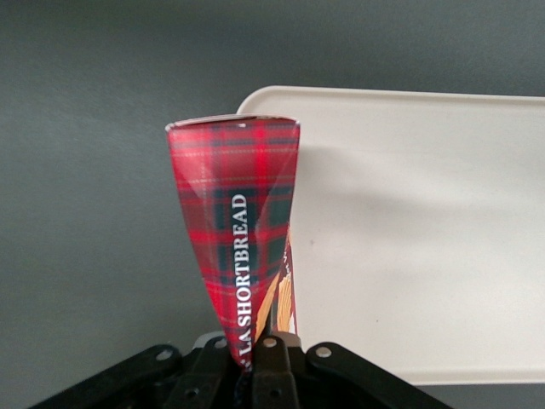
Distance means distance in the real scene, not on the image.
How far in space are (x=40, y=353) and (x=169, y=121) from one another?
9.44 inches

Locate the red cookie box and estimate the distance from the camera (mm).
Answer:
(237, 231), 100 mm

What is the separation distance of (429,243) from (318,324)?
0.404ft

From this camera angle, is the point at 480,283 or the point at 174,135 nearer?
the point at 174,135

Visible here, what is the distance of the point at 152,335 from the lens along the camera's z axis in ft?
0.985

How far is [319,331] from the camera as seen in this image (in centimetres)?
30.1

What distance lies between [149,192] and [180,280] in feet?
0.268

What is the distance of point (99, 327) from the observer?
0.972 ft

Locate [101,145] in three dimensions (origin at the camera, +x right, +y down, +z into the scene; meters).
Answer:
(-0.142, -0.052, 0.270)

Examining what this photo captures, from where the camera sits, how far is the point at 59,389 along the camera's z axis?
30.4 centimetres

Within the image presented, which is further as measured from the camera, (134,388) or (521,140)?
(521,140)

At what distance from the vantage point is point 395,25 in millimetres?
267

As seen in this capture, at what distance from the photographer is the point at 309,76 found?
0.269 meters

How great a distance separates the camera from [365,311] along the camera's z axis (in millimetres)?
301

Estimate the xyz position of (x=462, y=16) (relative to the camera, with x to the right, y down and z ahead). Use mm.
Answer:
(153, -157, 268)

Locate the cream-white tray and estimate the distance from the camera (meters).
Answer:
[426,247], 0.294 meters

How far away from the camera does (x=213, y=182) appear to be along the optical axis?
96 mm

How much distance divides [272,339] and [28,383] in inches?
12.17

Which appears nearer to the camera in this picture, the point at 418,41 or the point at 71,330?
the point at 418,41
